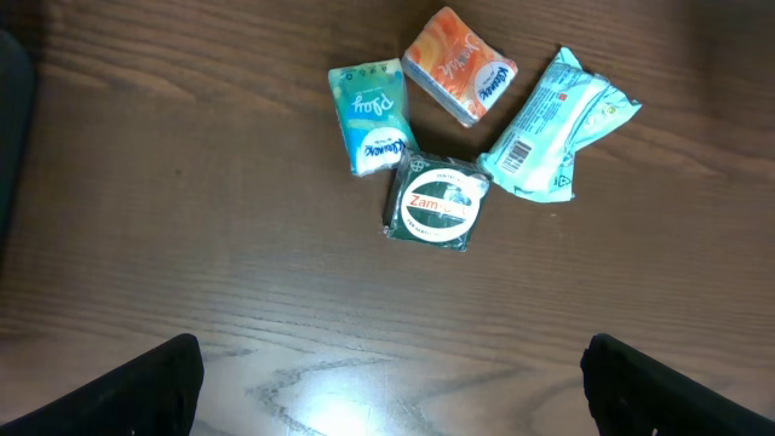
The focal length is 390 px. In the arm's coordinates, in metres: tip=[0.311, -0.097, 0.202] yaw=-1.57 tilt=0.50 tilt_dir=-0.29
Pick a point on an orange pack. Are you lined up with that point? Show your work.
Orange pack: at (464, 73)
Going straight down, the gripper lands at: (347, 267)
Gap right in the picture ≈ 0.080 m
Gap up in the picture ≈ 0.143 m
Picture right, in the arm's axes = (cos(yaw), sin(yaw)) = (cos(-1.57), sin(-1.57)) = (0.001, -1.000)
Picture up, in the arm's axes = (-sin(yaw), cos(yaw)) = (1.000, 0.001)
Move = gap right × picture right + gap up × picture up = 0.080 × (0.001, -1.000) + 0.143 × (1.000, 0.001) = (0.143, -0.080) m
Goal = tip + move = (0.311, -0.097) + (0.143, -0.080) = (0.454, -0.177) m
Length of the move = √(0.143² + (-0.080)²) = 0.164 m
Lined up (within 0.02 m)? 0.164 ≥ 0.02, so no
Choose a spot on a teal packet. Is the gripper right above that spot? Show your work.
Teal packet: at (577, 108)
Going straight down, the gripper lands at: (347, 267)
Gap right in the picture ≈ 0.165 m
Gap up in the picture ≈ 0.120 m
Picture right, in the arm's axes = (cos(yaw), sin(yaw)) = (cos(-1.57), sin(-1.57)) = (0.001, -1.000)
Picture up, in the arm's axes = (-sin(yaw), cos(yaw)) = (1.000, 0.001)
Move = gap right × picture right + gap up × picture up = 0.165 × (0.001, -1.000) + 0.120 × (1.000, 0.001) = (0.120, -0.165) m
Goal = tip + move = (0.311, -0.097) + (0.120, -0.165) = (0.431, -0.262) m
Length of the move = √(0.120² + (-0.165)²) = 0.204 m
Lined up (within 0.02 m)? 0.204 ≥ 0.02, so no
